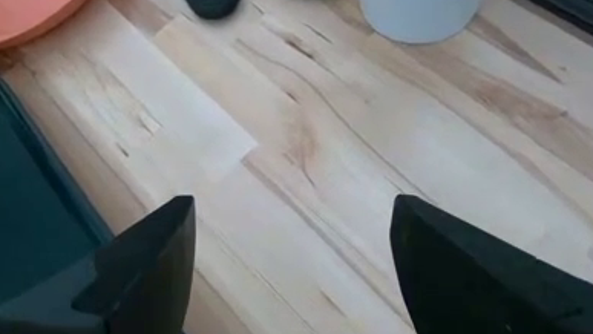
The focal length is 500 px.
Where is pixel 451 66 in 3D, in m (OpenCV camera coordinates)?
(0.117, -0.077, 0.389)

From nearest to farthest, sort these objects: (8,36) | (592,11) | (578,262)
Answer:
(578,262)
(592,11)
(8,36)

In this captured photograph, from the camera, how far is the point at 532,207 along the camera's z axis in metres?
0.345

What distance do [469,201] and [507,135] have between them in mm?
57

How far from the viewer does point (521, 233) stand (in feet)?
1.116

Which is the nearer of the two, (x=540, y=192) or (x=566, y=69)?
(x=540, y=192)

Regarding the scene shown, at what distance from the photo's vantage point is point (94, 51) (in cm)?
43.5

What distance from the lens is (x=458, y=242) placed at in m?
0.085

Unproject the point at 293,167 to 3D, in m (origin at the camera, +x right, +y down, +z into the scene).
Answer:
(-0.003, 0.000, 0.374)

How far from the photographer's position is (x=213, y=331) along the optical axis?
0.338m

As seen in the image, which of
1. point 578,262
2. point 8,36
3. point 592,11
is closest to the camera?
point 578,262

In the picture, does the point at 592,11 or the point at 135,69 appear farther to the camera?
the point at 135,69

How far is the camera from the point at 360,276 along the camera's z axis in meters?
0.341

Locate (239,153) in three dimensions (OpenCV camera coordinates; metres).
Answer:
(-0.044, -0.010, 0.382)

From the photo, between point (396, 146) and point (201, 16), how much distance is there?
0.205 meters

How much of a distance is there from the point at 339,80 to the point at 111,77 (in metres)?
0.200

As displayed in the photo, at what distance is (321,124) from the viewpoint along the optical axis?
38.4cm

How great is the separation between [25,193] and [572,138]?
41.3 cm

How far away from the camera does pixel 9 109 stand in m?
0.404

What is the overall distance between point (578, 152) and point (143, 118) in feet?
1.055

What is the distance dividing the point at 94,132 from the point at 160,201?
9.0 centimetres

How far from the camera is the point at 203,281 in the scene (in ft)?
1.149

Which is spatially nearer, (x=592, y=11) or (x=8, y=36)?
(x=592, y=11)
